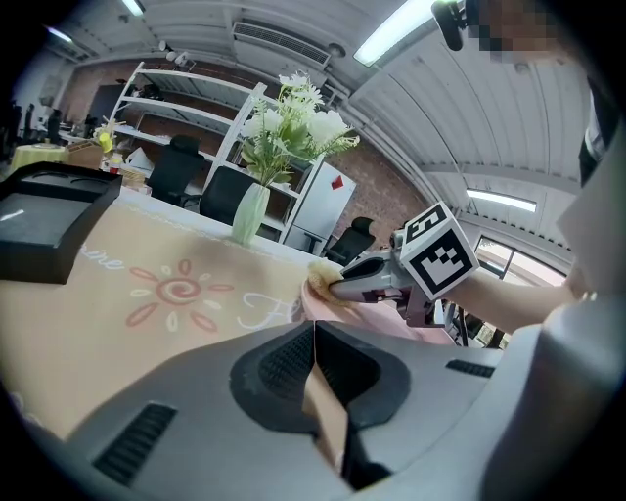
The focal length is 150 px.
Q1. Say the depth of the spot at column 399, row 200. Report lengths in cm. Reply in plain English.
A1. The spot at column 399, row 200 sits about 278.3 centimeters away.

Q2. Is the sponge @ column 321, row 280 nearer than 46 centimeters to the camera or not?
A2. Yes

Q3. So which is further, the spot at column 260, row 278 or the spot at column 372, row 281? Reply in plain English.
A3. Probably the spot at column 260, row 278.

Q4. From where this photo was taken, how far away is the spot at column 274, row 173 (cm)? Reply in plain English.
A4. Close to 26.3 centimeters.

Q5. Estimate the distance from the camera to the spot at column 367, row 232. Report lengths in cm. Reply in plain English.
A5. The depth is 154.2 centimeters.

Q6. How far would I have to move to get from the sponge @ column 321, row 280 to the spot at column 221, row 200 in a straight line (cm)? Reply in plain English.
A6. 136.5 centimeters

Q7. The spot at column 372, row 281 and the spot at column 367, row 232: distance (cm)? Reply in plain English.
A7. About 146.8 centimeters apart.

